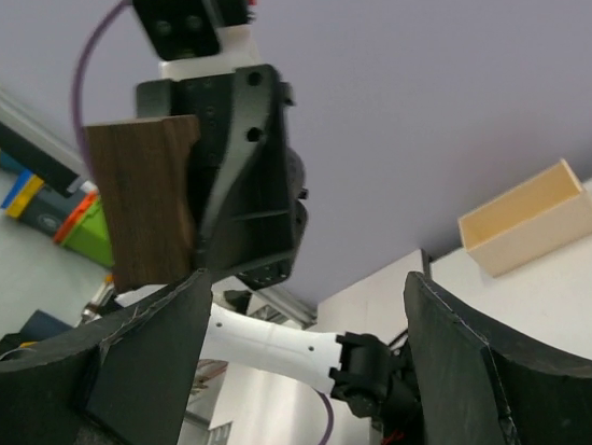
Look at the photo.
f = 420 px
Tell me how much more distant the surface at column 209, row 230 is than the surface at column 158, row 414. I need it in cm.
6.4 centimetres.

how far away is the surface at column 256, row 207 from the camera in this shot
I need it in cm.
21.8 centimetres.

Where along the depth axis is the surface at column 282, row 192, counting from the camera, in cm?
22.2 centimetres.

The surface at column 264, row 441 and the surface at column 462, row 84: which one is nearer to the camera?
The surface at column 462, row 84.

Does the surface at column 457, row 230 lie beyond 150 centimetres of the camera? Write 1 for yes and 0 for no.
0

